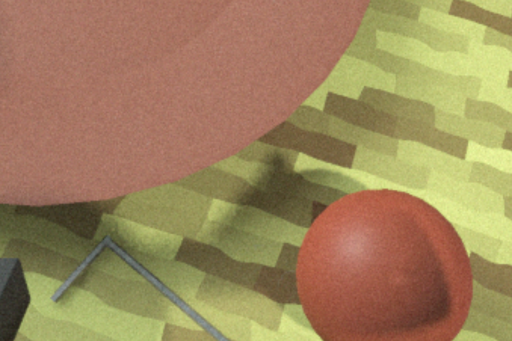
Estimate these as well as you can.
* **TCP correction for the ball:** Right by 25 mm, down by 47 mm
* **offset from gripper axis to the hex key:** Left by 44 mm, down by 84 mm
* **the hex key distance along gripper axis:** 68 mm
